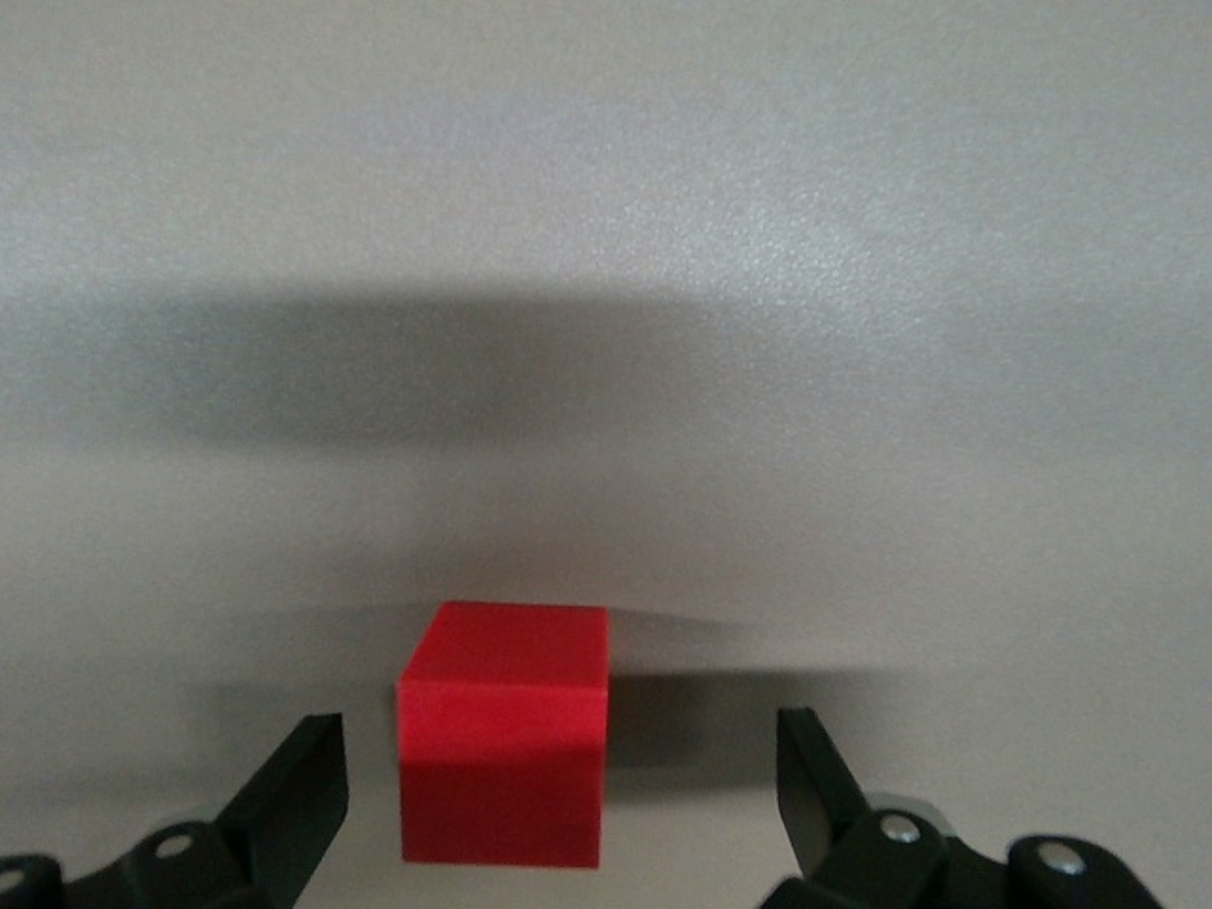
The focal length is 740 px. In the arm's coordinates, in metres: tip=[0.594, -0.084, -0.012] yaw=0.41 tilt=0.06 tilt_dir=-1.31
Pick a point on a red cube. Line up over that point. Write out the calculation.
Red cube: at (506, 731)
Going straight down, the gripper lands at: (562, 724)
Gap right in the picture ≈ -0.006 m
Gap up in the picture ≈ 0.022 m
Picture right, in the arm's axes = (cos(yaw), sin(yaw)) = (cos(0.41), sin(0.41)) = (0.917, 0.399)
Picture up, in the arm's axes = (-sin(yaw), cos(yaw)) = (-0.399, 0.917)
Move = gap right · picture right + gap up · picture up = -0.006 · (0.917, 0.399) + 0.022 · (-0.399, 0.917) = (-0.014, 0.018) m
New position = tip + move = (0.594, -0.084) + (-0.014, 0.018) = (0.580, -0.066) m
Length of the move = √((-0.014)² + 0.018²) = 0.023 m
Lined up to begin with (within 0.02 m)? 0.023 ≥ 0.02, so no
